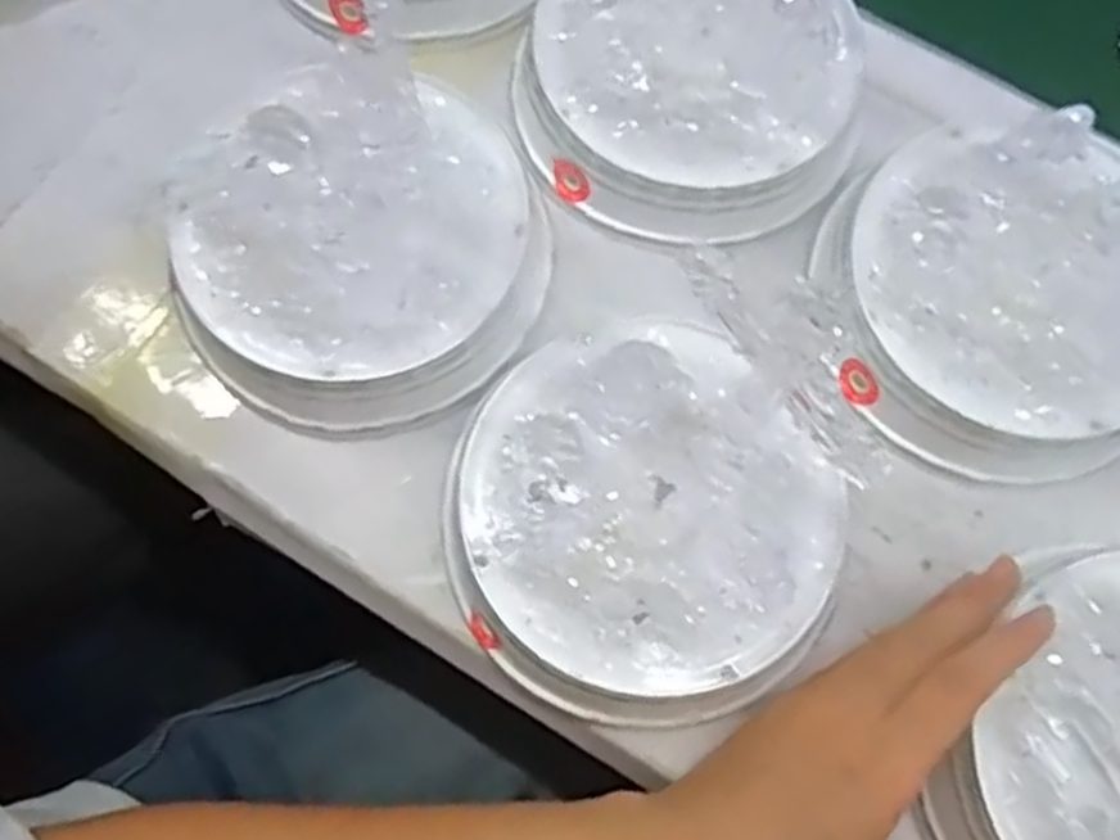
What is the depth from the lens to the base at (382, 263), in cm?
39.4
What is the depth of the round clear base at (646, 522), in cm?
35.7
